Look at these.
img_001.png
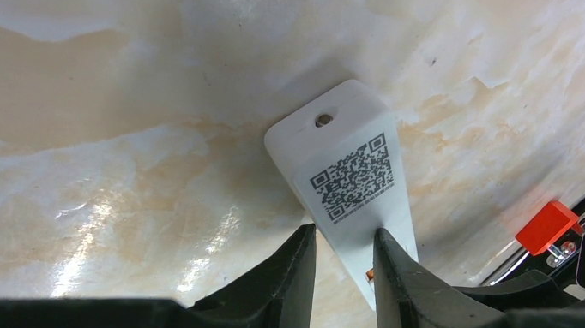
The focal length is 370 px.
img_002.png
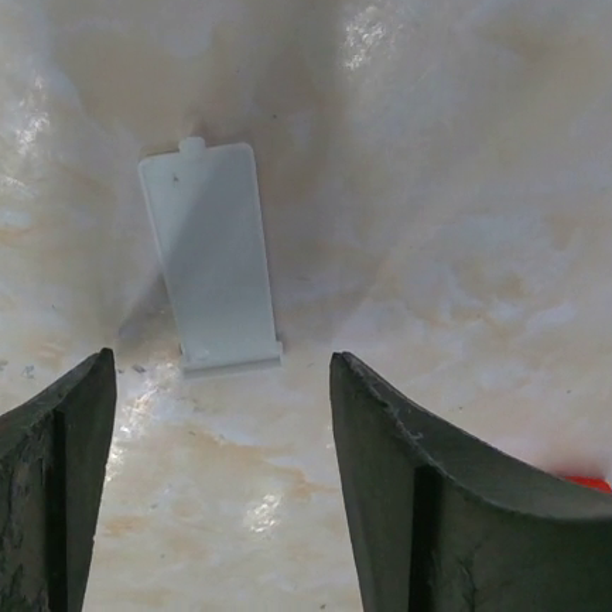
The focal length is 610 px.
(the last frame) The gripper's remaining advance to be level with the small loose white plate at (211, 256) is 0.5 inches.
